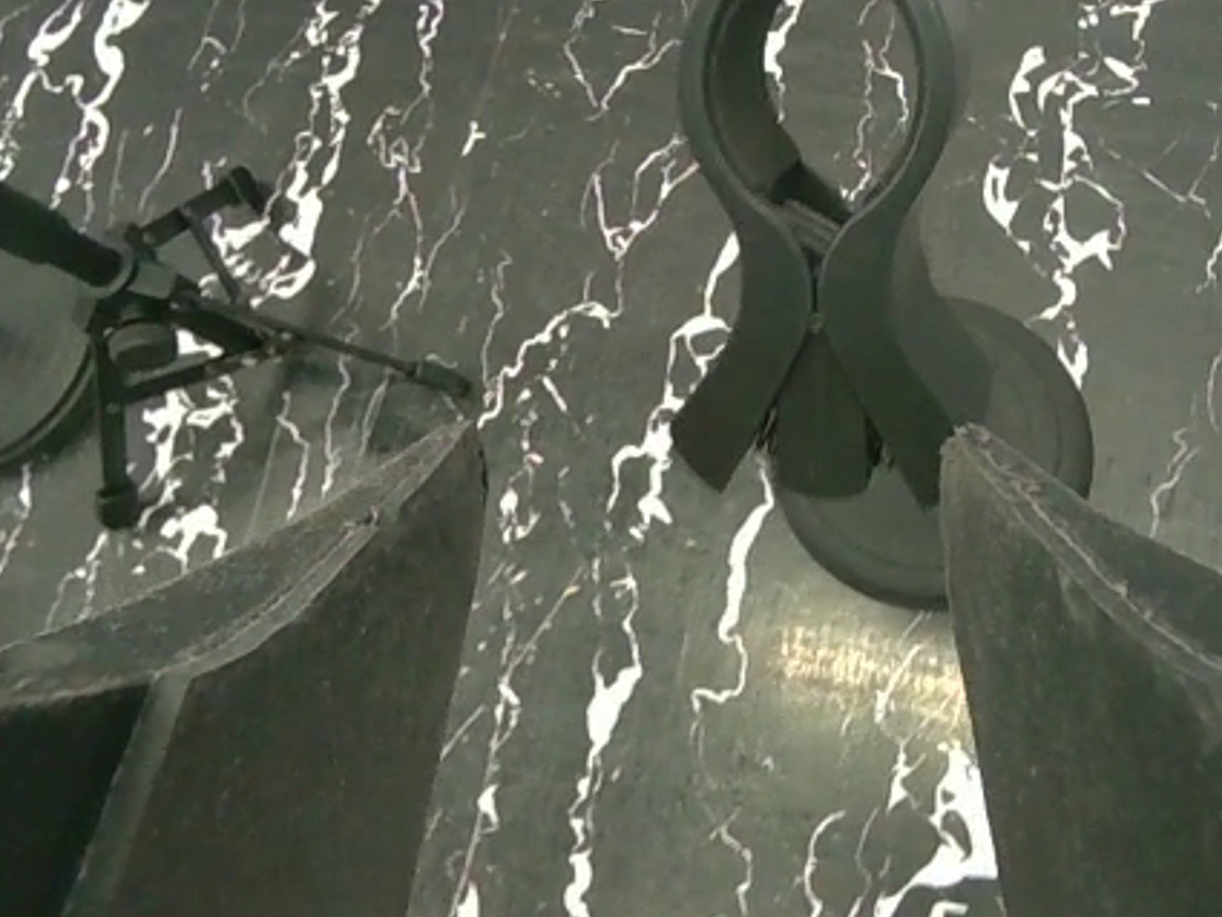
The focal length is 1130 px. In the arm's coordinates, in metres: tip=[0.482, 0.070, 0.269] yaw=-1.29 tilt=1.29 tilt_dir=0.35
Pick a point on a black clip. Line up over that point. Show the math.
Black clip: pixel (838, 372)
Going straight down, the gripper lands at: (894, 663)
Gap right in the picture ≈ 0.013 m (measured parallel to the ground, though from here the point appears left of the landing spot)
Gap up in the picture ≈ 0.023 m
Picture right, in the arm's axes = (cos(yaw), sin(yaw)) = (cos(-1.29), sin(-1.29)) = (0.277, -0.961)
Picture up, in the arm's axes = (-sin(yaw), cos(yaw)) = (0.961, 0.277)
Move = gap right × picture right + gap up × picture up = 0.013 × (0.277, -0.961) + 0.023 × (0.961, 0.277) = (0.026, -0.006) m
Goal = tip + move = (0.482, 0.070) + (0.026, -0.006) = (0.508, 0.064) m
Length of the move = √(0.026² + (-0.006)²) = 0.027 m
Lined up to begin with (within 0.02 m)? 0.027 ≥ 0.02, so no
